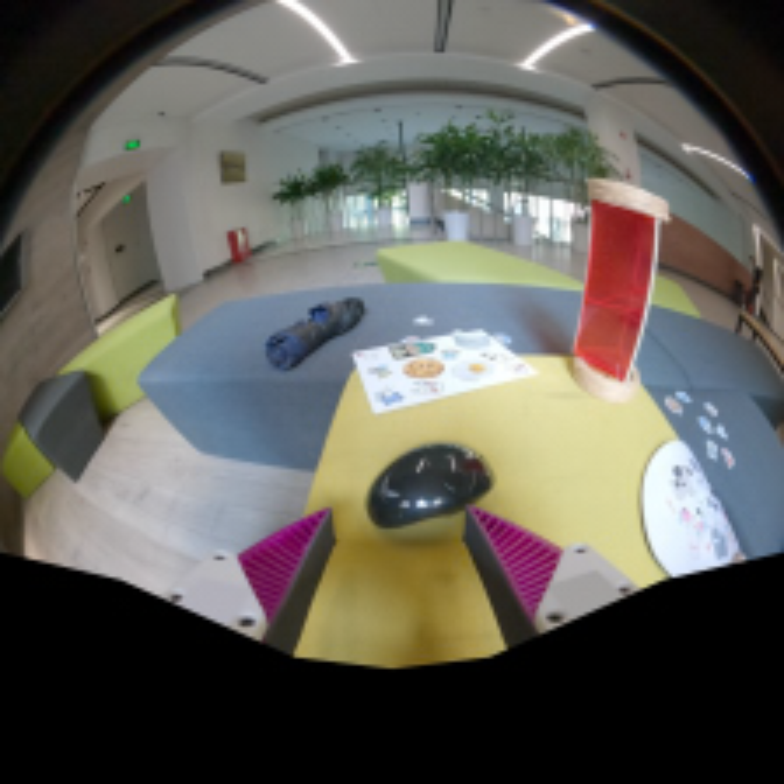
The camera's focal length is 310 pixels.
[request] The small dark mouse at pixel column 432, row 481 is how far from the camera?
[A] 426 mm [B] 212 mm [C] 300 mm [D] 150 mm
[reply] [B] 212 mm
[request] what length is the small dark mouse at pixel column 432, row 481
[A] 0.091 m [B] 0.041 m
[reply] [A] 0.091 m
